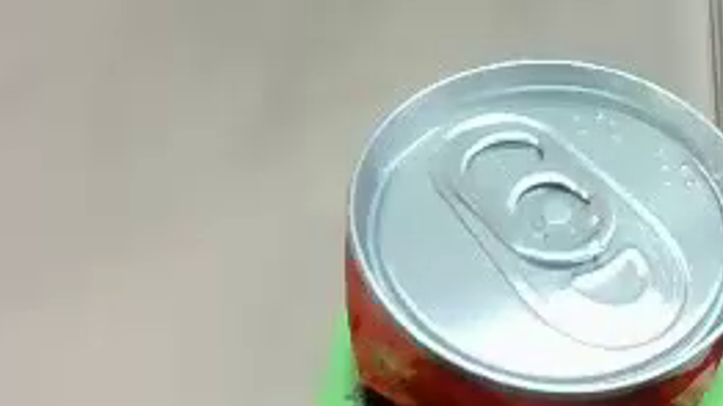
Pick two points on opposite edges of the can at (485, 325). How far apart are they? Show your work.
True size: about 4.3 cm
Endpoints: (349, 274), (690, 402)
Size in pixels = sqrt((690 - 349)^2 + (402 - 274)^2) = 364 px
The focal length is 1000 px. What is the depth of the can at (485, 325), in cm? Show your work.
Distance from the camera = focal length * true size / size in pixels = 1000 * 4.3 / 364 = 11.8 cm
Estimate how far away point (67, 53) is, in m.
0.304
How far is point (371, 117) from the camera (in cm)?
28.5
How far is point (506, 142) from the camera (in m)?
0.125
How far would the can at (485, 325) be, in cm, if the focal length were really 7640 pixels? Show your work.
Distance from the camera = focal length * true size / size in pixels = 7640 * 4.3 / 364 = 90.3 cm
